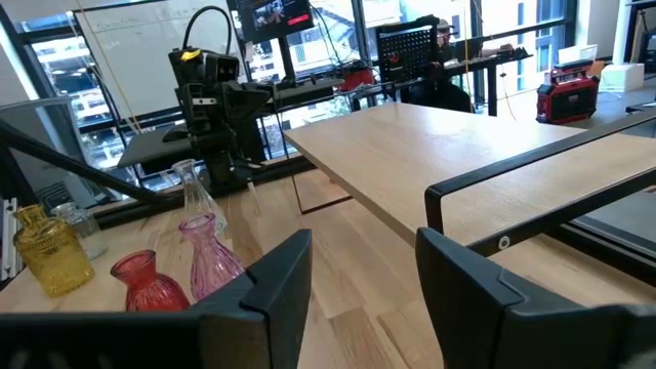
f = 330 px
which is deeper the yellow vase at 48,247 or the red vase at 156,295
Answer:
yellow vase
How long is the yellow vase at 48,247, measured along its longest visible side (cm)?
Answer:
13.1
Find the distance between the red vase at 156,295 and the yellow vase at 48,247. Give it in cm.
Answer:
28.6
